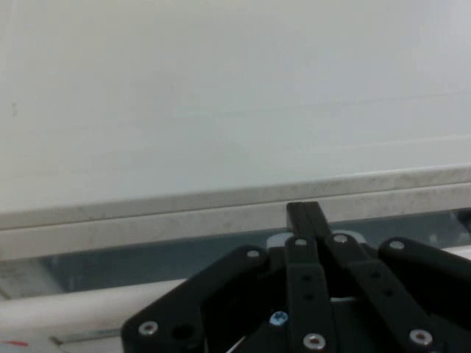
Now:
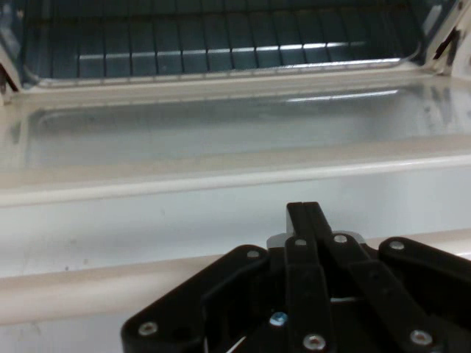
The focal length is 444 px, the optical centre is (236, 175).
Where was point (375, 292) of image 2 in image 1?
on the gripper
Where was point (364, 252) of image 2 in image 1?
on the gripper
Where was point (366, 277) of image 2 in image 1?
on the gripper
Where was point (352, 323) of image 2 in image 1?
on the gripper
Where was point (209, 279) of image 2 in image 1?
on the gripper
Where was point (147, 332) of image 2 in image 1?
on the gripper
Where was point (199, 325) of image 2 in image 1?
on the gripper
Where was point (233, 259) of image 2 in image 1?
on the gripper
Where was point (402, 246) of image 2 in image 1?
on the gripper
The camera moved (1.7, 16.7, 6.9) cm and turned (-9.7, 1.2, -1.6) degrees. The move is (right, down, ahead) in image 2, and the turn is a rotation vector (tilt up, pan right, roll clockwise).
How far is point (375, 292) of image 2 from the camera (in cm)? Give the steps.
Match in image 1: it moves with the camera, so can't triangulate
Depth by eye: about 11.0 cm
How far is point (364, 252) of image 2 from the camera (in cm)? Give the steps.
Match in image 1: it moves with the camera, so can't triangulate
Depth by eye: about 13.9 cm
